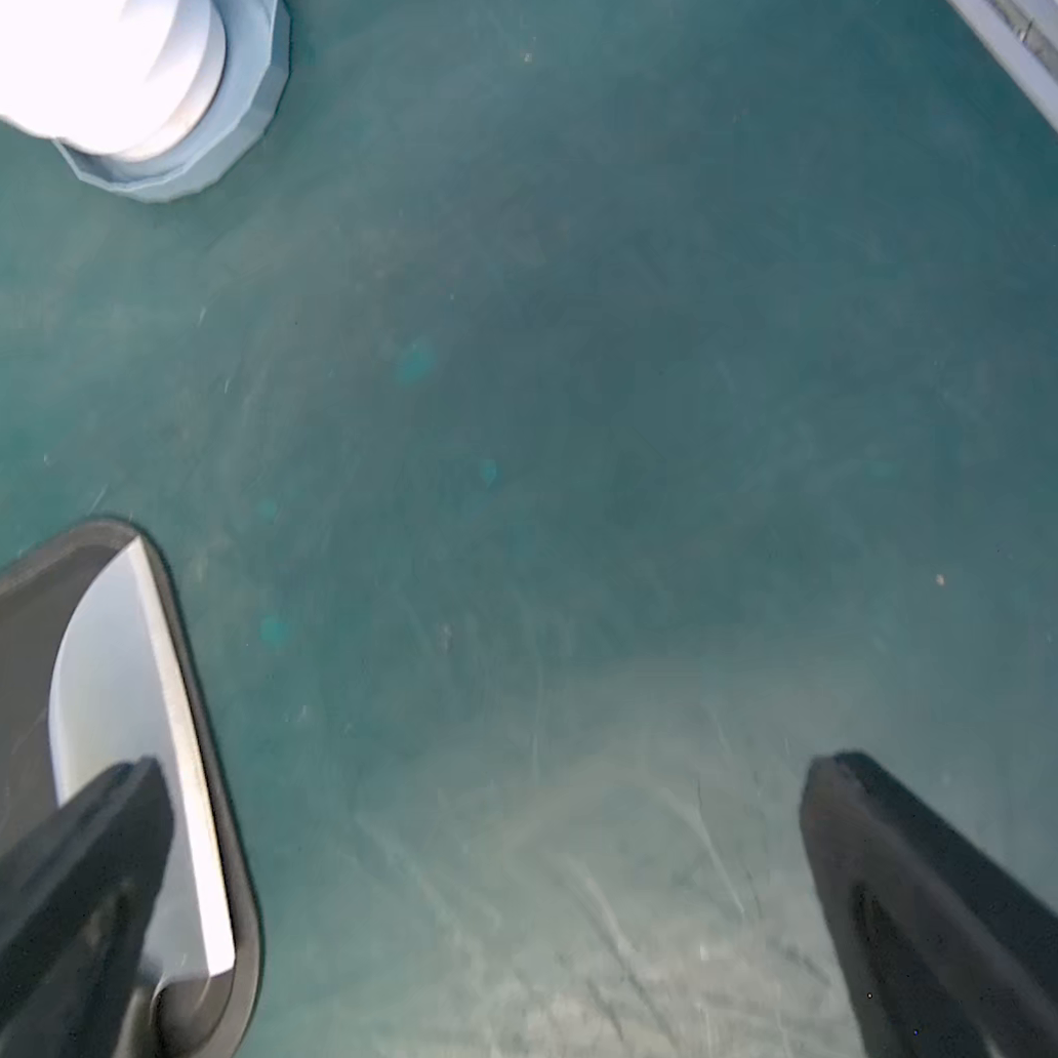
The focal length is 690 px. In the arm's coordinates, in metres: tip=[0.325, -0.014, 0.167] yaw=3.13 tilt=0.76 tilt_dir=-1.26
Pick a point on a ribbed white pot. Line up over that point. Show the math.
Ribbed white pot: pixel (71, 34)
Where the gripper would land: (611, 713)
Error right in the image: about -0.183 m
Error up in the image: about 0.227 m
Image right, in the arm's axes = (cos(yaw), sin(yaw)) = (cos(3.13), sin(3.13)) = (-1.000, 0.012)
Image up, in the arm's axes = (-sin(yaw), cos(yaw)) = (-0.012, -1.000)
Move = error right * image right + error up * image up = -0.183 * (-1.000, 0.012) + 0.227 * (-0.012, -1.000) = (0.180, -0.229) m
Target = tip + move = (0.325, -0.014) + (0.180, -0.229) = (0.505, -0.243) m
Length of the move = sqrt(0.180^2 + (-0.229)^2) = 0.291 m
Lined up already (within 0.02 m)? 0.291 >= 0.02, so no
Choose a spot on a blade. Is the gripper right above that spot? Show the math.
Blade: pixel (118, 700)
Where the gripper would land: (611, 713)
Error right in the image: about -0.204 m
Error up in the image: about -0.003 m
Image right, in the arm's axes = (cos(yaw), sin(yaw)) = (cos(3.13), sin(3.13)) = (-1.000, 0.012)
Image up, in the arm's axes = (-sin(yaw), cos(yaw)) = (-0.012, -1.000)
Move = error right * image right + error up * image up = -0.204 * (-1.000, 0.012) + (-0.003) * (-0.012, -1.000) = (0.204, 0.001) m
Target = tip + move = (0.325, -0.014) + (0.204, 0.001) = (0.529, -0.013) m
Length of the move = sqrt(0.204^2 + 0.001^2) = 0.204 m
Lined up (within 0.02 m)? 0.204 >= 0.02, so no
